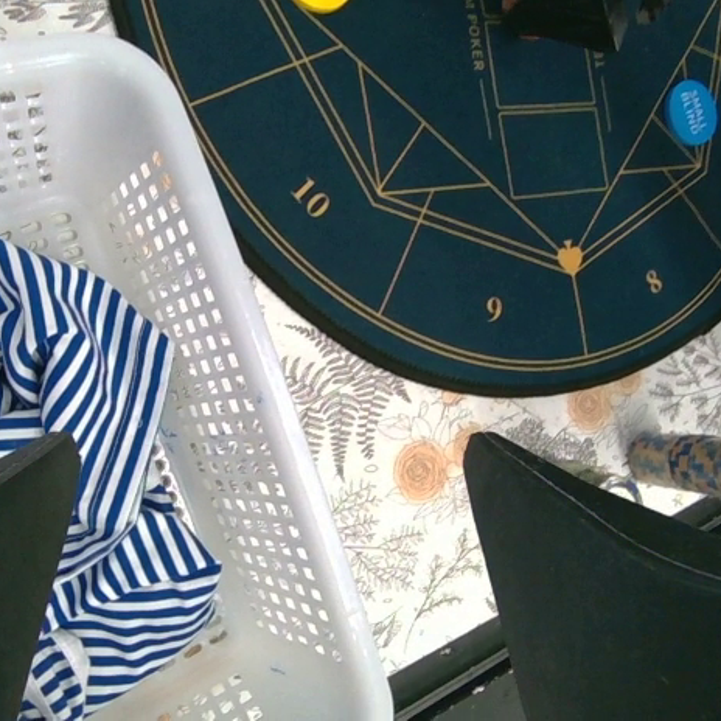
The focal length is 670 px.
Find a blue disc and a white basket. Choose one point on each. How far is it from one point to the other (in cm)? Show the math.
Blue disc: at (690, 106), depth ≈ 51.8 cm
White basket: at (22, 139), depth ≈ 29.9 cm
Offset across the image ≈ 44.7 cm
Depth offset = 51.8 - 29.9 = 21.9 cm
Distance = √(offset across the image² + depth offset²) = √(44.7² + 21.9²) = 49.8 cm
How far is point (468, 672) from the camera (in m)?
0.441
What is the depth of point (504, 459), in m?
0.125
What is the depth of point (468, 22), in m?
0.453
